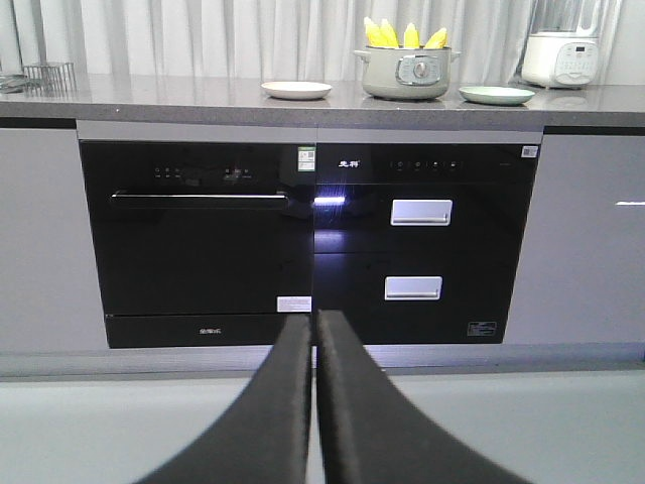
Please give distance of the white cooker at (559, 55) from the grey-green pot at (405, 74).
0.67 m
what depth is the white cooker at (559, 55) at
1.63 m
Please report the distance between the lens and the grey-green pot at (405, 74).
1.30 m
Work out how far the surface at (417, 203) is from the white plate at (297, 90).
0.44 m
With the surface at (36, 125) as zero, what's the depth of the surface at (612, 313)?
0.32 m
Estimate the distance from the camera to the white plate at (297, 90).
1.31 m
Which one is more distant from the lens: the surface at (504, 160) or the surface at (340, 346)?
the surface at (504, 160)
